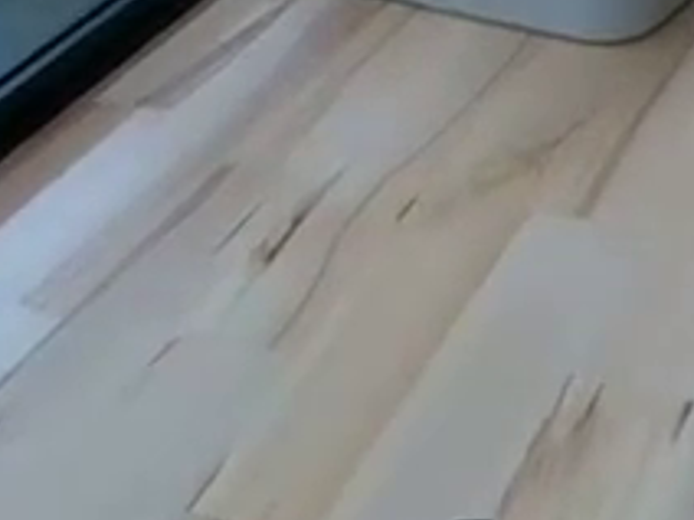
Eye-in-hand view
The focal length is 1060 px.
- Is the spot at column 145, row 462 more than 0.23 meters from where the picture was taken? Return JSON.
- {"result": true}
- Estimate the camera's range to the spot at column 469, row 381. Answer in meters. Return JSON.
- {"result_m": 0.314}
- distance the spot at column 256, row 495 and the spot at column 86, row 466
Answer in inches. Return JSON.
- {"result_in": 2.2}
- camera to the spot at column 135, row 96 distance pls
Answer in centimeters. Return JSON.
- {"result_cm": 49.9}
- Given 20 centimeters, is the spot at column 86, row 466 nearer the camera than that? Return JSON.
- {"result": false}
